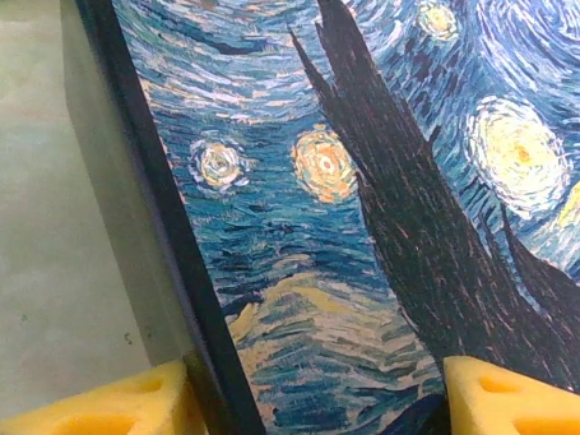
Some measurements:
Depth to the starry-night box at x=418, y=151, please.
4.1 inches
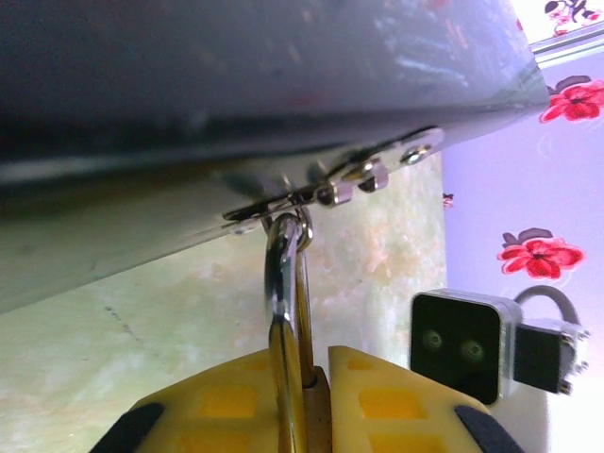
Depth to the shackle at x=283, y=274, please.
2.6 inches
